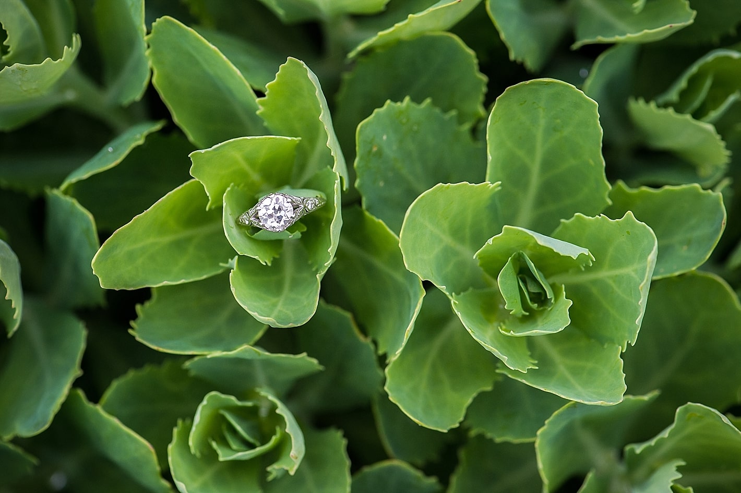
Question: For this image, determine the depth of the green leaf seen at [545, 154].
[1] 230 mm
[2] 683 mm
[3] 1177 mm
[4] 397 mm
Answer: 1

Question: For this image, determine the depth of the engagement ring seen at [279, 211].
[1] 114 mm
[2] 813 mm
[3] 219 mm
[4] 422 mm
Answer: 3

Question: For this image, determine the depth of pixel [47, 49].
[1] 170 mm
[2] 251 mm
Answer: 2

Question: For this image, determine the depth of pixel [364, 422].
[1] 43 mm
[2] 268 mm
[3] 79 mm
[4] 146 mm
Answer: 2

